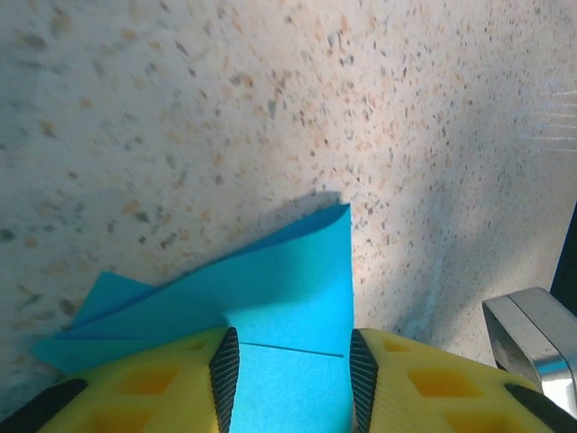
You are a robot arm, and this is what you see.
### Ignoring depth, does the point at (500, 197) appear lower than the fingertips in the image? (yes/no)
No.

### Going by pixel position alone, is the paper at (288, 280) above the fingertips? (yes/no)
Yes.

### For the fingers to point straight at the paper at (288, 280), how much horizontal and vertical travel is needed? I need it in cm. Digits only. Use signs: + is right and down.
(-0.1, -0.9)

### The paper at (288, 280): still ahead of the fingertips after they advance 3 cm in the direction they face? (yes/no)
No.

